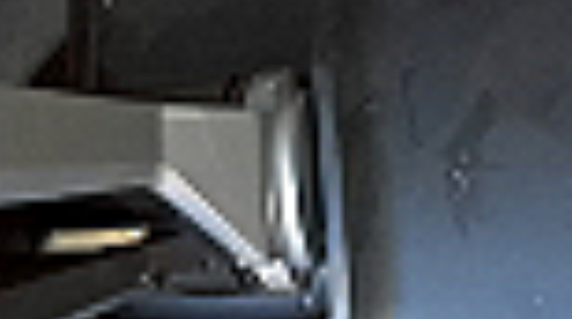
Point 412,196: more than 20 centimetres from the lens or not? (Y/N)
Y
Which lies at a shorter distance from the camera: point 494,152 or point 40,144?
point 40,144
point 404,18 vs point 159,55, which is further away
point 159,55
